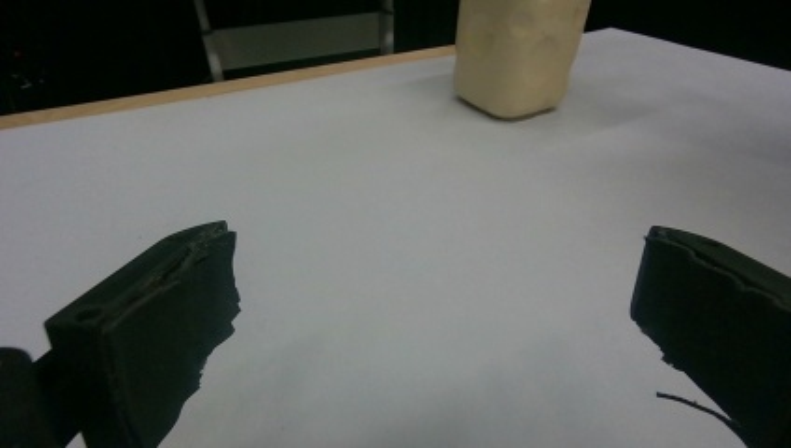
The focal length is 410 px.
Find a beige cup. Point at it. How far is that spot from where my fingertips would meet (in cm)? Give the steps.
Where the fingertips would meet: pixel (430, 251), depth ≈ 11.4 cm
Beige cup: pixel (517, 34), depth ≈ 30.1 cm
Forward = object depth - fingertip depth = 30.1 - 11.4 = 18.7 cm
Right of the fingertips ≈ 8.2 cm
Down from the fingertips ≈ -15.0 cm
Distance = √(forward² + right² + down²) = √(18.7² + 8.2² + (-15.0)²) = 25.3 cm
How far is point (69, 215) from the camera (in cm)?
23.7
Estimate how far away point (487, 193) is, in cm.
26.3
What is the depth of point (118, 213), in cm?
23.9
